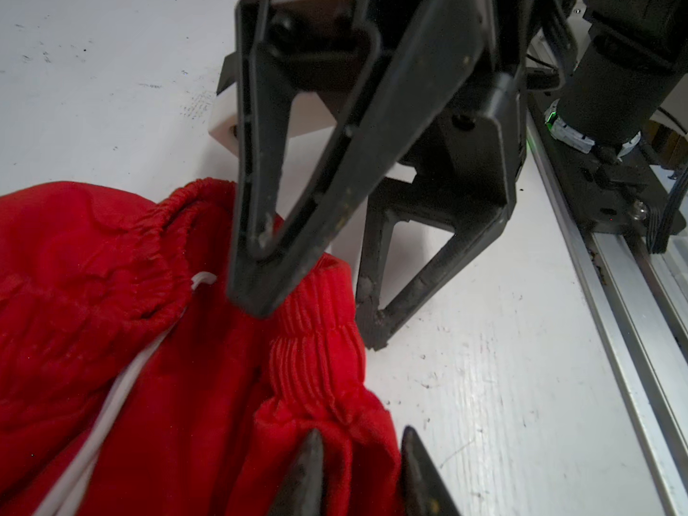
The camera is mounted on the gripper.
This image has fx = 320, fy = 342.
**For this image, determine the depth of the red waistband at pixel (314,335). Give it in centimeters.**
10.5

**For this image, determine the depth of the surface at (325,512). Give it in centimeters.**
8.0

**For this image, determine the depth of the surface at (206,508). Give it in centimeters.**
11.9

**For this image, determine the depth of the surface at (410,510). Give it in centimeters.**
7.1

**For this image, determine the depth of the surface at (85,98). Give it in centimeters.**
28.5

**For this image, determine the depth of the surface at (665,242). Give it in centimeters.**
19.6

